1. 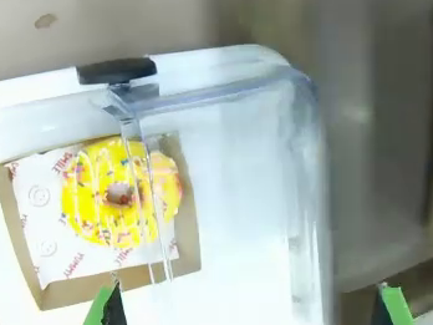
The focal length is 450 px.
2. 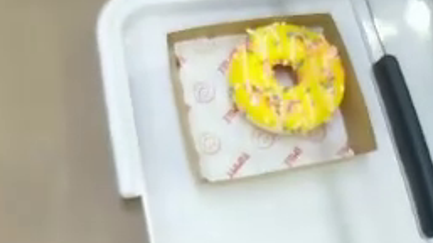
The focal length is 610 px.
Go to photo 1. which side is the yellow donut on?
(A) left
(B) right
A

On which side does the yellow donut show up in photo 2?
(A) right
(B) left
A

